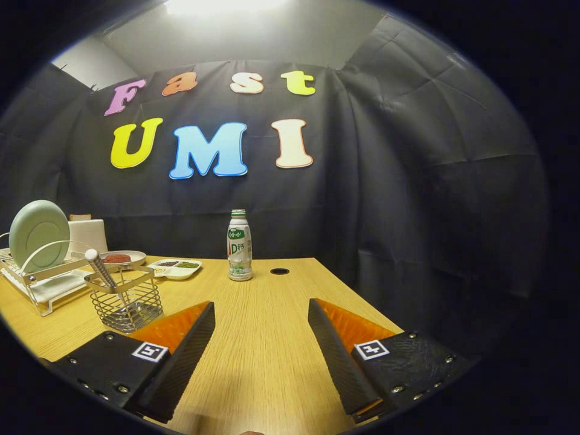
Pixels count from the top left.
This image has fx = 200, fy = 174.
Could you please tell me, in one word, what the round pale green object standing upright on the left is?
Plate
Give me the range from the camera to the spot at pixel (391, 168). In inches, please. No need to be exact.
About 28 in.
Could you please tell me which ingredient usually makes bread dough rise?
Yeast, usually
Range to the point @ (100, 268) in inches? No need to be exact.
About 5 in.
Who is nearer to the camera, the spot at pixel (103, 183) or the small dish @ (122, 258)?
The small dish @ (122, 258).
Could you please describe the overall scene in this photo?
A two-jawed gripper with orange inner parts reaches over a light wooden tabletop, seen through a wide fisheye lens. Dishes, a rack, a wire basket and a white and green container stand on the surface. Behind them, dark fabric covers the walls and carries large colourful letters.
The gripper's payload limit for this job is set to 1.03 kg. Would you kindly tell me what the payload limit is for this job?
The payload limit is 1.03 kg.
